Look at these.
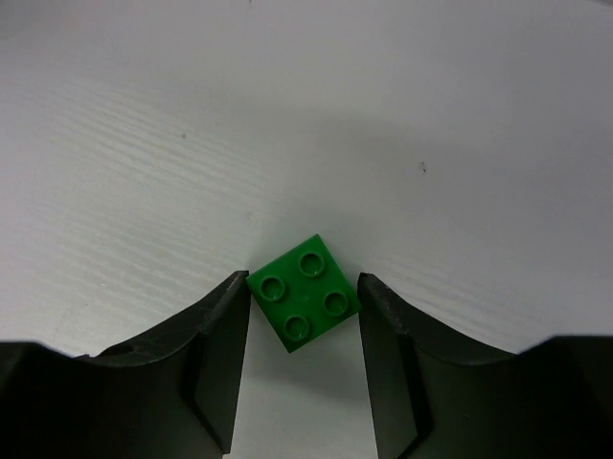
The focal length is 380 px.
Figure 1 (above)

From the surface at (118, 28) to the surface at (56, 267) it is 10.3 centimeters.
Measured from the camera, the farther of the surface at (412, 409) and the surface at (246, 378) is the surface at (246, 378).
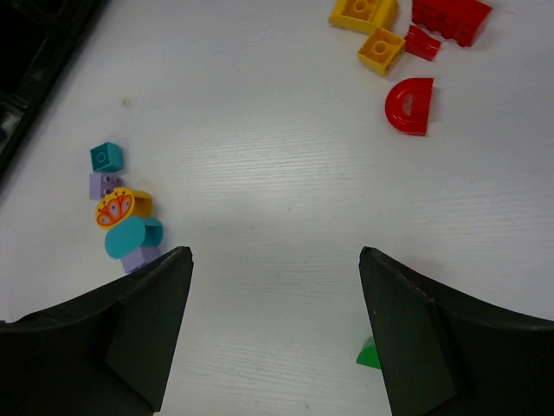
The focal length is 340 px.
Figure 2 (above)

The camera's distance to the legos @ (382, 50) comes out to 31.9 centimeters.
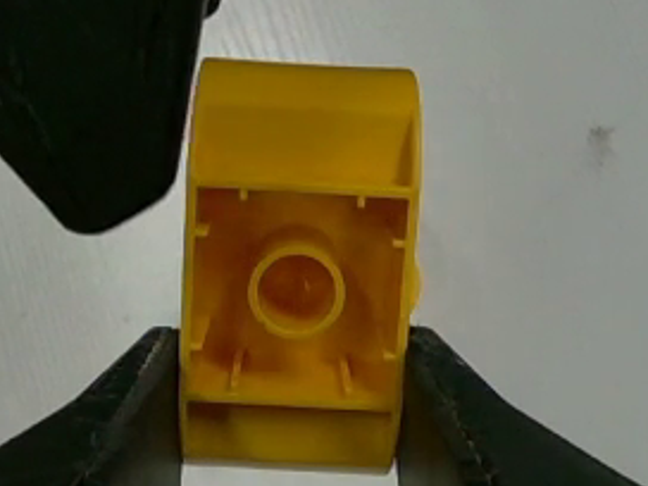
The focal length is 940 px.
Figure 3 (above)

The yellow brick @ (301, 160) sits 12.4 centimeters from the camera.
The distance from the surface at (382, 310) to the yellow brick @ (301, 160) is 2.4 centimeters.
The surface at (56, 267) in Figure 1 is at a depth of 15.3 centimeters.
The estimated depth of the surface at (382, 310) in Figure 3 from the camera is 13.1 centimeters.
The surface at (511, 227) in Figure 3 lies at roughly 41.1 centimeters from the camera.
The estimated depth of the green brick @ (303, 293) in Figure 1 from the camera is 13.8 centimeters.
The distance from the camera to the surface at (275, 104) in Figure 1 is 15.4 centimeters.
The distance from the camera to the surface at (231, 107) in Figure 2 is 38.9 centimeters.
